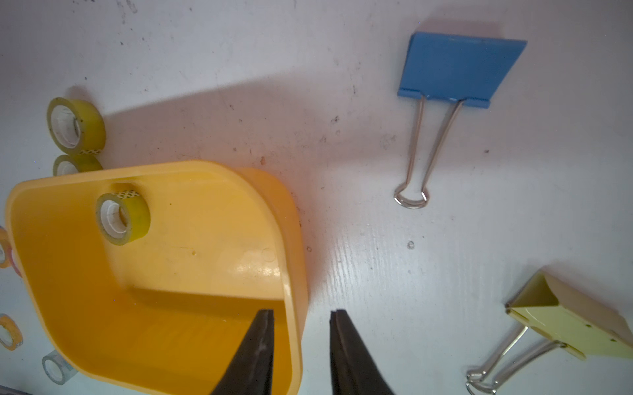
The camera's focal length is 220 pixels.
Question: What lateral offset separates the blue binder clip located at [456, 67] from the gripper's fingertips?
A. 3.2in left
B. 3.2in right
Answer: B. 3.2in right

Question: Would moving the gripper 7.5in in its pointing direction leave it still before the blue binder clip located at [456, 67]?
A. No
B. Yes
Answer: A. No

